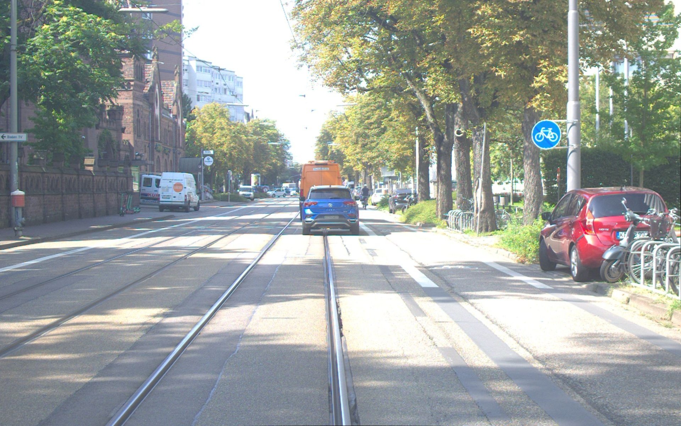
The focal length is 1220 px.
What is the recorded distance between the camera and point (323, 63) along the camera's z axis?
53.3 metres

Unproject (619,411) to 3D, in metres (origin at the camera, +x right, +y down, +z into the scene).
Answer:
(1.93, 1.38, 8.32)

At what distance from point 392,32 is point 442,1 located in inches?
596

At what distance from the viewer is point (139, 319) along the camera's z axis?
535 inches

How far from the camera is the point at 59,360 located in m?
10.5

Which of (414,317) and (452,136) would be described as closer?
(414,317)

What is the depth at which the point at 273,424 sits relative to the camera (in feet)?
25.2

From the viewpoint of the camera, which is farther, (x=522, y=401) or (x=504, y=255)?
(x=504, y=255)

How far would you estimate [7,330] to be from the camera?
12638mm

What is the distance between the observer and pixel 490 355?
36.1 feet

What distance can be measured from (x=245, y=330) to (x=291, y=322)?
0.83 metres

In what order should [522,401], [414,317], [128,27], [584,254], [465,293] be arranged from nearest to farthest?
[522,401], [414,317], [465,293], [584,254], [128,27]

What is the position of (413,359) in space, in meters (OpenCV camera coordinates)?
(0.66, 1.30, 10.60)

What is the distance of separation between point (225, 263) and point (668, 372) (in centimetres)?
1377

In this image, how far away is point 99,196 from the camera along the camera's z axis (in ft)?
187

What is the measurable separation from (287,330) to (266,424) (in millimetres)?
4626

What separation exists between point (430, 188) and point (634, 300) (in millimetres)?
44518

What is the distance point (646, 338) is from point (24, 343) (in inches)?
243

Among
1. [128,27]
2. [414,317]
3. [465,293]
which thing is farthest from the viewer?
[128,27]

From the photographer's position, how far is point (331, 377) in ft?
31.4

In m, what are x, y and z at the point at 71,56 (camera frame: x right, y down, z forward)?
(-10.30, -5.83, 46.97)

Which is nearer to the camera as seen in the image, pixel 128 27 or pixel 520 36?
pixel 520 36

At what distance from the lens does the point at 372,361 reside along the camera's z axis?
407 inches
